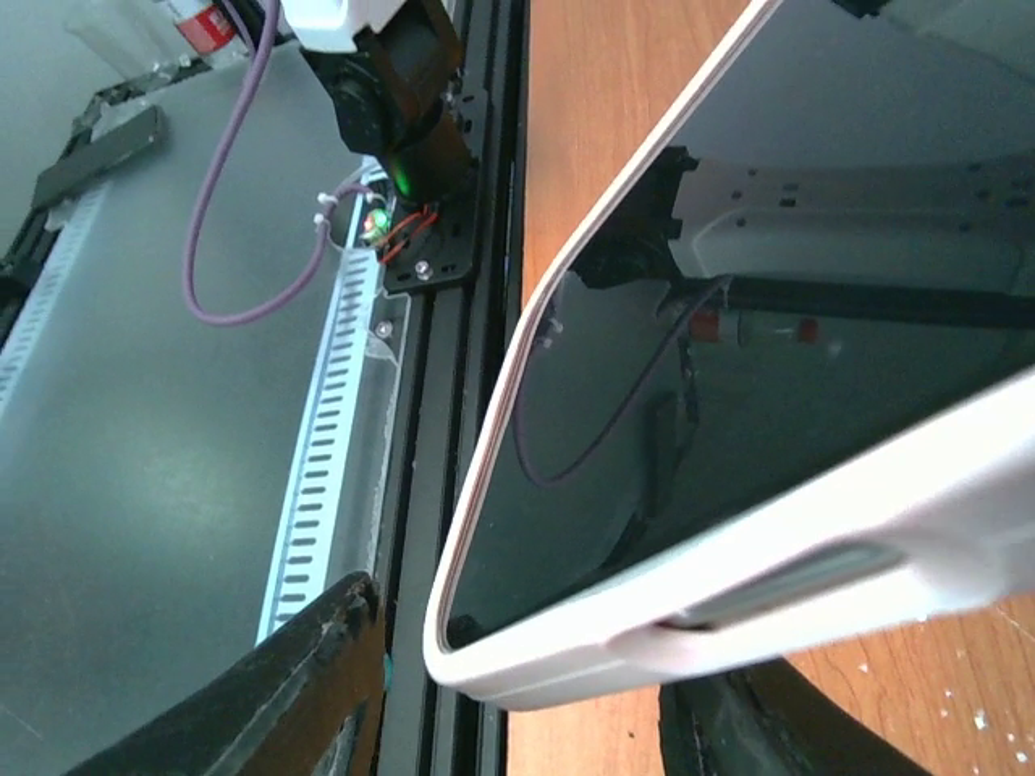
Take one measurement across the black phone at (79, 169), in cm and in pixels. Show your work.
Physical span: about 17.6 cm
Edges: (32, 199), (162, 120)
Apparent span = sqrt((162 - 32)^2 + (199 - 120)^2) = 152 px
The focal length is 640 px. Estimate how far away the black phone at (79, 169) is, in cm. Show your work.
Depth = focal length * physical span / apparent span = 640 * 17.6 / 152 = 74.1 cm
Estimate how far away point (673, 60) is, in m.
0.483
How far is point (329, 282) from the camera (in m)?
0.490
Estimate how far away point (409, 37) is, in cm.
36.8
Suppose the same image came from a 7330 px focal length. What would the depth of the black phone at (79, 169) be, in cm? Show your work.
Depth = focal length * physical span / apparent span = 7330 * 17.6 / 152 = 848.7 cm
